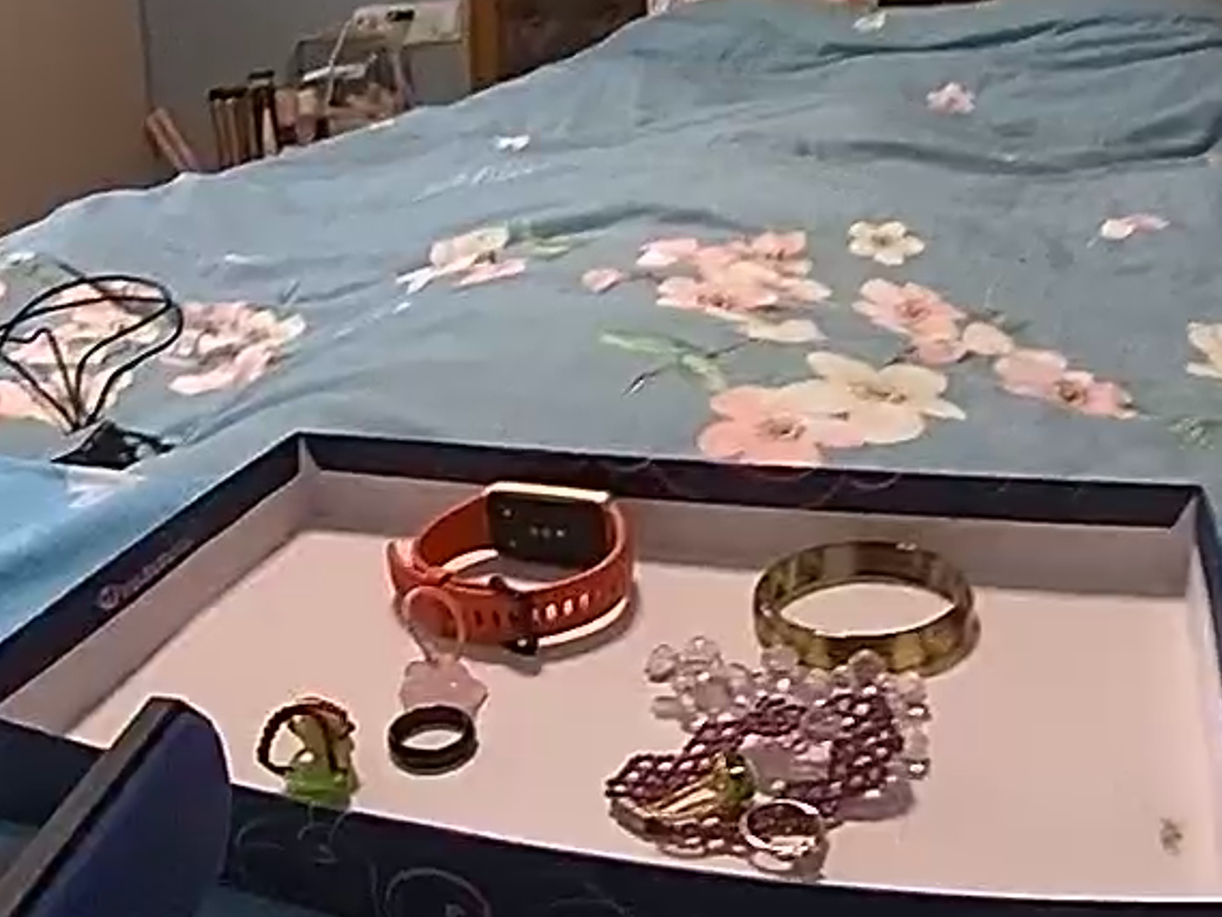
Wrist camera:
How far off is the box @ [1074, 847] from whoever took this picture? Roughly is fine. Roughly 27 cm.
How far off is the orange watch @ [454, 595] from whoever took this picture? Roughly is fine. Roughly 35 cm.
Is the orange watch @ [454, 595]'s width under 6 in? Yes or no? Yes.
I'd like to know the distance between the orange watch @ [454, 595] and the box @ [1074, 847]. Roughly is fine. Roughly 18 cm.
